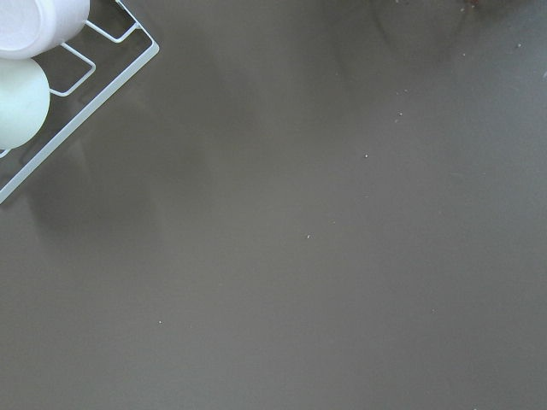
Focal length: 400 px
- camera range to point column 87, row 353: 15.2 inches
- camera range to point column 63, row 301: 15.3 inches
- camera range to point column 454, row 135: 14.1 inches
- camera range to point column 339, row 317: 14.4 inches
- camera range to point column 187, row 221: 14.9 inches
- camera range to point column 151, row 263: 15.0 inches
